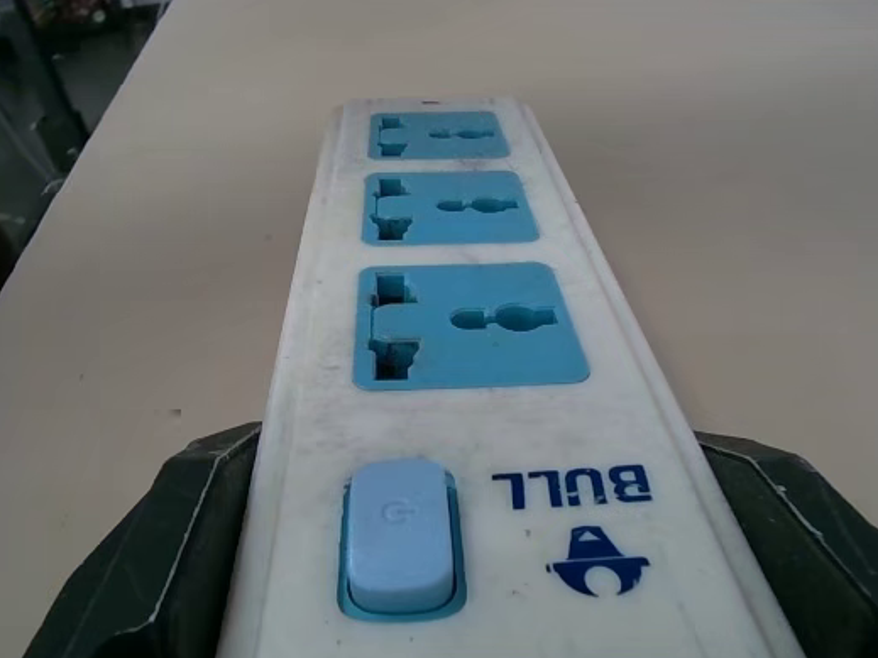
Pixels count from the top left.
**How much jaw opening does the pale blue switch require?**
approximately 1.0 cm

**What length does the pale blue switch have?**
approximately 1.6 cm

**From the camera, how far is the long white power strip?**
approximately 7.0 cm

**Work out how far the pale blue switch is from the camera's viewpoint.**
approximately 6.6 cm

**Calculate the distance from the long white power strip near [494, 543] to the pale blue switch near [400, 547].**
approximately 1.0 cm

